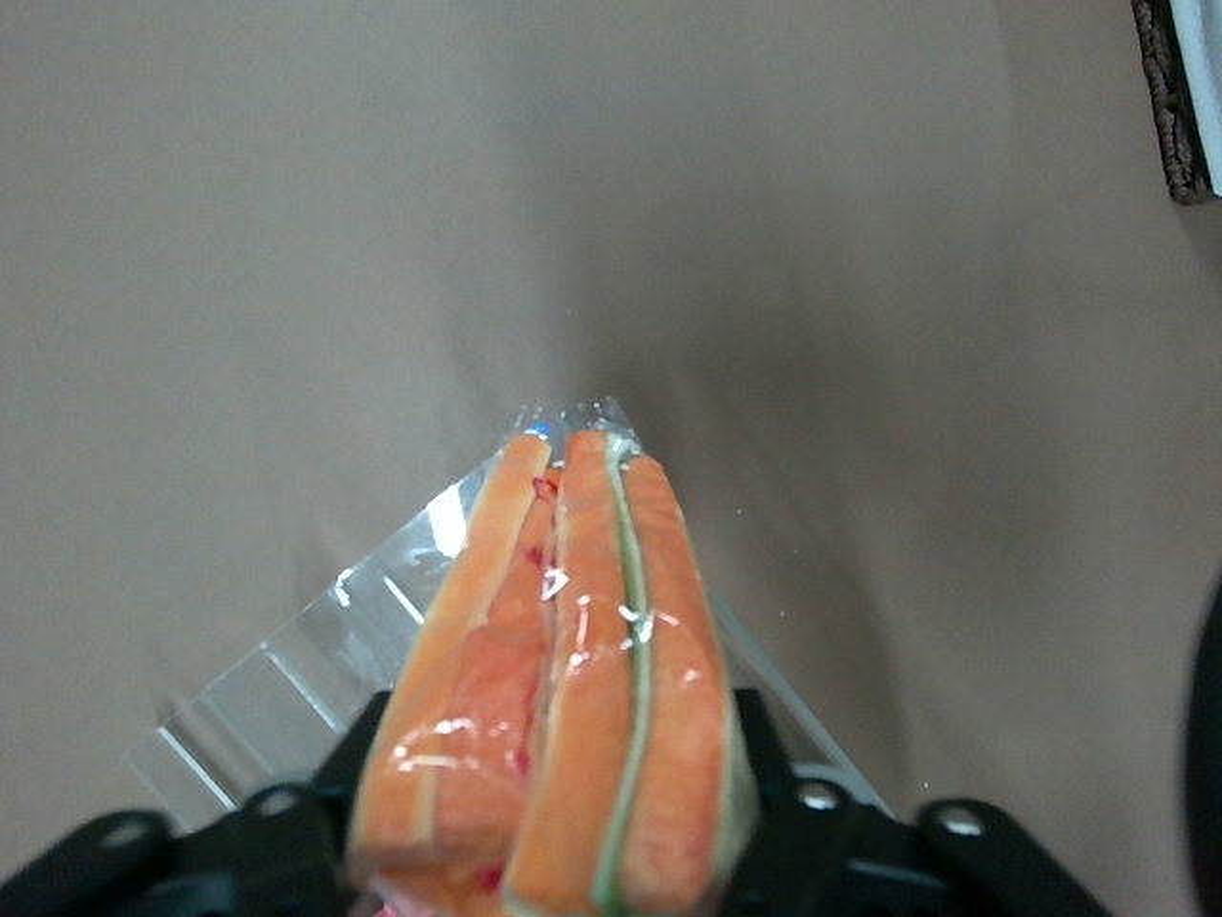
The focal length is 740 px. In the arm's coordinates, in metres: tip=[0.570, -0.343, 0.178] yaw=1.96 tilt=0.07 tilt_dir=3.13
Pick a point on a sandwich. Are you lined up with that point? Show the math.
Sandwich: at (554, 709)
Where the gripper would land: (573, 712)
Error right in the picture ≈ -0.001 m
Error up in the picture ≈ 0.019 m
Picture right, in the arm's axes = (cos(yaw), sin(yaw)) = (cos(1.96), sin(1.96)) = (-0.379, 0.925)
Picture up, in the arm's axes = (-sin(yaw), cos(yaw)) = (-0.925, -0.379)
Move = error right · picture right + error up · picture up = -0.001 · (-0.379, 0.925) + 0.019 · (-0.925, -0.379) = (-0.017, -0.008) m
Goal = tip + move = (0.570, -0.343) + (-0.017, -0.008) = (0.553, -0.351) m
Length of the move = √((-0.017)² + (-0.008)²) = 0.019 m
Lined up (within 0.02 m)? 0.019 < 0.02, so yes
